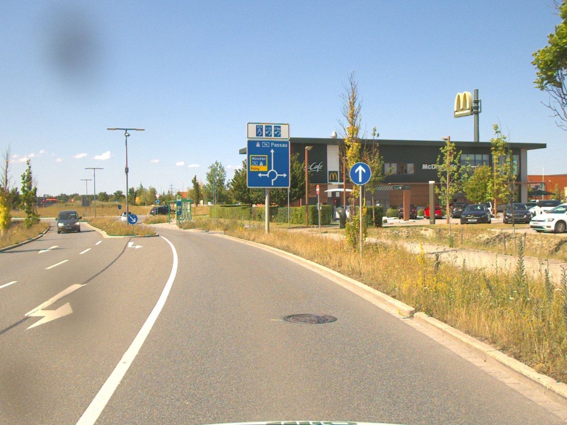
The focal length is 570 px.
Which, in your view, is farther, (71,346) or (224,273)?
(224,273)

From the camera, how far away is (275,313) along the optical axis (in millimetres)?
8494

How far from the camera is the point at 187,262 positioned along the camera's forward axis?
1713cm

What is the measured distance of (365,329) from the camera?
737cm

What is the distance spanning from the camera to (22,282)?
42.3 feet

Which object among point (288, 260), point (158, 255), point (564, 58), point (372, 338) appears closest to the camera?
point (564, 58)

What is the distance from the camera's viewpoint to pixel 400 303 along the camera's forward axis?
29.3ft

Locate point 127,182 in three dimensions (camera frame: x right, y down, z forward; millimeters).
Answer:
(-11018, -2019, 40277)

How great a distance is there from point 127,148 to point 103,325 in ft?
112

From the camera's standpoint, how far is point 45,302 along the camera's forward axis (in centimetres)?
962

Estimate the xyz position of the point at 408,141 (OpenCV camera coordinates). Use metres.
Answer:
(16.29, -8.77, 74.46)

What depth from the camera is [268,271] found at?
14535mm

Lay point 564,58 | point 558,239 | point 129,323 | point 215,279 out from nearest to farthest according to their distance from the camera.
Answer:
point 564,58 → point 129,323 → point 215,279 → point 558,239

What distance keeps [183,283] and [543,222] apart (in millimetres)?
23387

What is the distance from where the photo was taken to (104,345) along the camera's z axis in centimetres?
654

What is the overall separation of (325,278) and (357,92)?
6353mm

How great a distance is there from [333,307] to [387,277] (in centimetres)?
218

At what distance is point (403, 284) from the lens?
10.7m

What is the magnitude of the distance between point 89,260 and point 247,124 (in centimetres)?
1577

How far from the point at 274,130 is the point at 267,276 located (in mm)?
19919

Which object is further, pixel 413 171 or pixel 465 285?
pixel 413 171

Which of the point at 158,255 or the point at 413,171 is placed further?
the point at 413,171

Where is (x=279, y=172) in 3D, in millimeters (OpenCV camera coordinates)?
(-228, -2186, 32693)
